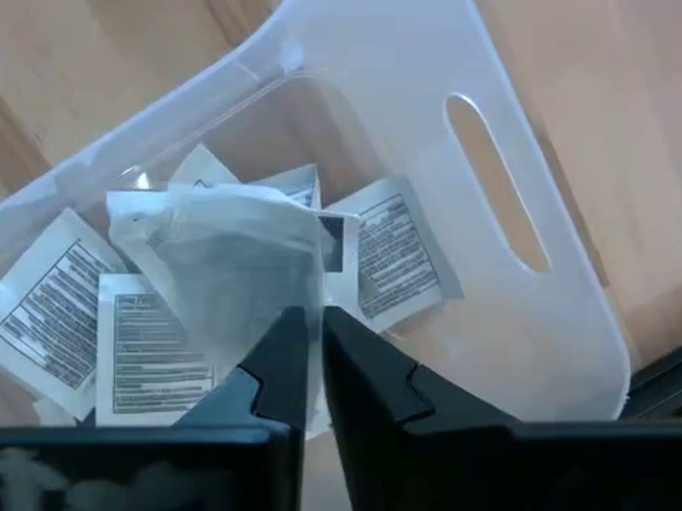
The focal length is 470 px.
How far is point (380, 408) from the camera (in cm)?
6.6
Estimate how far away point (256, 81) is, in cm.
17.3
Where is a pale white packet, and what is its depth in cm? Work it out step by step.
Location: (157, 375)
Opposite edges: (98, 349), (201, 352)
Size in the image = sqrt((201 - 98)^2 + (352 - 349)^2) = 103 px
True size: about 3.5 cm
Depth = focal length * true size / size in the image = 470 * 3.5 / 103 = 16.0 cm
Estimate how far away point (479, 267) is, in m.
0.193
